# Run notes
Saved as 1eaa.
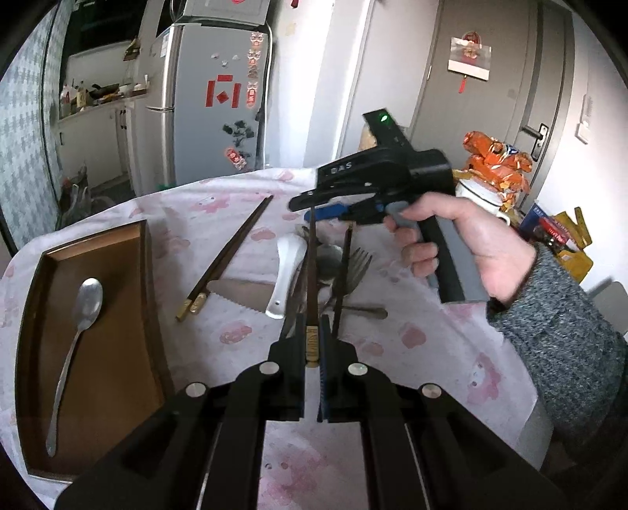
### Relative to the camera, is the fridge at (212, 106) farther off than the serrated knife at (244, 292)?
yes

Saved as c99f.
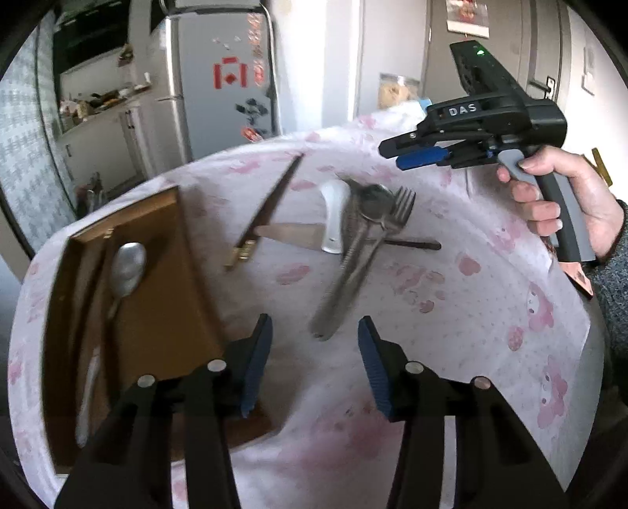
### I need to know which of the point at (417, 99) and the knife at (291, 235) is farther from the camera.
the point at (417, 99)

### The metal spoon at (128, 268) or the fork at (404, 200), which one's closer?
the metal spoon

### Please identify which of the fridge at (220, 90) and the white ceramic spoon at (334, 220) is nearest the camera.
the white ceramic spoon

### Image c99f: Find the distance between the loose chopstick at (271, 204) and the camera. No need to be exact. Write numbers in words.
two hundred sixty-five millimetres

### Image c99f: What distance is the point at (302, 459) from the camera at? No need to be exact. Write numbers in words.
one hundred millimetres

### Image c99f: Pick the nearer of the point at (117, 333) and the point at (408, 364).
the point at (408, 364)

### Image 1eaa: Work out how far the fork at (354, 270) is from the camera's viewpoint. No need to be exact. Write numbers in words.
two hundred eighty-two millimetres

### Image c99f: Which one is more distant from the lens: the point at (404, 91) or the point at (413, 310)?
the point at (404, 91)

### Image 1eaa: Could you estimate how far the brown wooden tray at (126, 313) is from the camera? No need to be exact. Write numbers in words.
one hundred seventy-two millimetres

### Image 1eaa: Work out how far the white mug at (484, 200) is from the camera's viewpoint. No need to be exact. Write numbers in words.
three hundred six millimetres

